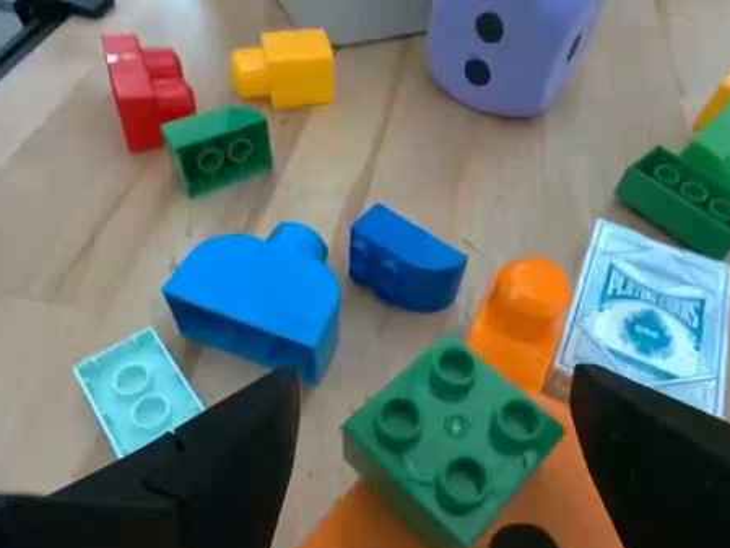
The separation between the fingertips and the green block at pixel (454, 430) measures 1.1 cm.
